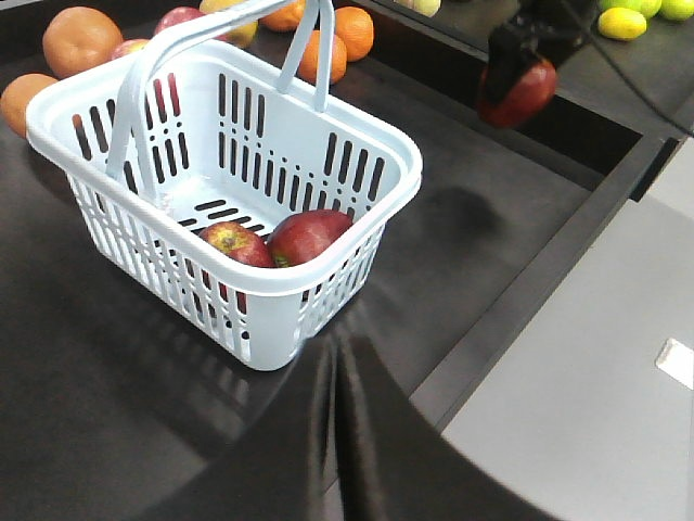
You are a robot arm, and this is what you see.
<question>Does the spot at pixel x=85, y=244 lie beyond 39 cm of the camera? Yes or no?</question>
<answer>yes</answer>
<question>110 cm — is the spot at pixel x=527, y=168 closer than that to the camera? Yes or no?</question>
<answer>yes</answer>
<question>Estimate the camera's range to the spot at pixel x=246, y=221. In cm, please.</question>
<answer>About 55.5 cm from the camera.</answer>
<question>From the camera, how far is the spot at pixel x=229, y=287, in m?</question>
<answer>0.328 m from the camera.</answer>
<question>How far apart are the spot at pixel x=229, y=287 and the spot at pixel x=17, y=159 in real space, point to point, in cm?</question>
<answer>I get 39.2 cm.</answer>
